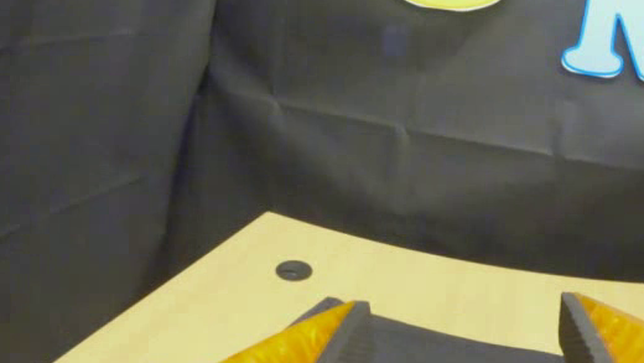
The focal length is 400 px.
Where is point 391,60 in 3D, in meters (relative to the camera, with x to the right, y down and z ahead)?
(0.151, -0.315, 0.862)

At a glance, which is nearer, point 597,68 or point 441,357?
point 441,357

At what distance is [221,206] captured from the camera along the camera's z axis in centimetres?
133.1

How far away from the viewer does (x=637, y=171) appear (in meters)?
0.627

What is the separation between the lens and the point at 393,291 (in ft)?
2.050

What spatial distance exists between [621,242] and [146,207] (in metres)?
1.324

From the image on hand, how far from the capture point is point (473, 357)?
0.468m

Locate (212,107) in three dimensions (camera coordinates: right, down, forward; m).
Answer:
(-0.365, -0.251, 1.233)

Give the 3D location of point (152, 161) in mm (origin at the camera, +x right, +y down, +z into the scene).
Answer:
(-546, -50, 1182)

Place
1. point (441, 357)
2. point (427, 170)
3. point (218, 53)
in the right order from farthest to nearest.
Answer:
point (218, 53), point (427, 170), point (441, 357)

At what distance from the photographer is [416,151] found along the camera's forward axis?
0.878m

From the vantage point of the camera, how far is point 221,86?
119.0 cm

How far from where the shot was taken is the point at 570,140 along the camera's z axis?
690mm

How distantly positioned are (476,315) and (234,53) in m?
1.008

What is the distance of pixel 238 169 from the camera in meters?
1.229

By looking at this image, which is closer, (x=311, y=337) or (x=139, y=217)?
(x=311, y=337)

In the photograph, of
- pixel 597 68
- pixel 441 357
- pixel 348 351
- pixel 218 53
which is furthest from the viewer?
pixel 218 53

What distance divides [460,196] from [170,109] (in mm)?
906

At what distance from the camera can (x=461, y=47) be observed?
30.28 inches

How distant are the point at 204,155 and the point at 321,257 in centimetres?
75.1

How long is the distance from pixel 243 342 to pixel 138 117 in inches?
33.54

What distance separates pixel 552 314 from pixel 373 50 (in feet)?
2.434

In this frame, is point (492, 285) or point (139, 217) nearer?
point (492, 285)
